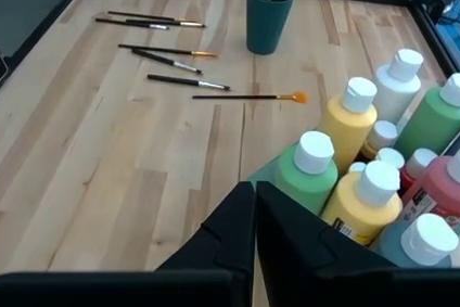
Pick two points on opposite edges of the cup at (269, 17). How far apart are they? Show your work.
Actual span: about 6.6 cm
Edge pixels: (246, 17), (286, 17)
Apparent span = 286 - 246 = 40 px
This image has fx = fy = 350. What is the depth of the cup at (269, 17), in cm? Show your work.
Depth = focal length * actual span / apparent span = 350 * 6.6 / 40 = 57.8 cm
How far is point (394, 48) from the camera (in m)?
0.684
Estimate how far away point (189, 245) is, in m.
0.067
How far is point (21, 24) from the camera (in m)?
2.071
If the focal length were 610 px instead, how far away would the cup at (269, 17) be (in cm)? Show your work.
Depth = focal length * actual span / apparent span = 610 * 6.6 / 40 = 100.7 cm
